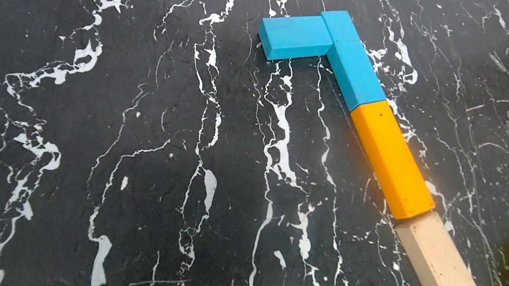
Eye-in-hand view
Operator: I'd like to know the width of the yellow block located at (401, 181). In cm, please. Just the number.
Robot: 3.0
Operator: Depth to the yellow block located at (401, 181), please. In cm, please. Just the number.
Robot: 18.7
